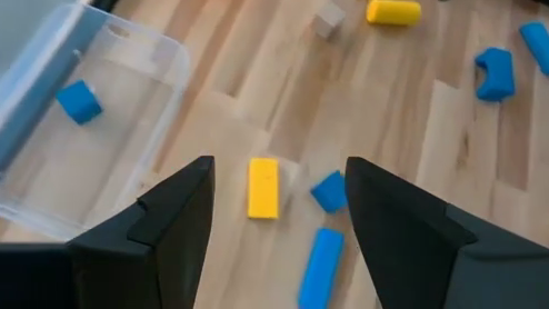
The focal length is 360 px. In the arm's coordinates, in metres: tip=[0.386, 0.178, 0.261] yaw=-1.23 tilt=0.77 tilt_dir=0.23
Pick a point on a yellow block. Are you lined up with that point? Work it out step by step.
Yellow block: pixel (262, 186)
Where the gripper would land if lowered vertically: (235, 241)
Gap right in the image ≈ 0.025 m
Gap up in the image ≈ 0.053 m
Image right, in the arm's axes = (cos(yaw), sin(yaw)) = (cos(-1.23), sin(-1.23)) = (0.334, -0.942)
Image up, in the arm's axes = (-sin(yaw), cos(yaw)) = (0.942, 0.334)
Move = gap right × image right + gap up × image up = 0.025 × (0.334, -0.942) + 0.053 × (0.942, 0.334) = (0.058, -0.006) m
New position = tip + move = (0.386, 0.178) + (0.058, -0.006) = (0.444, 0.172) m
Distance to move = √(0.058² + (-0.006)²) = 0.058 m
Lined up (within 0.02 m)? 0.058 ≥ 0.02, so no
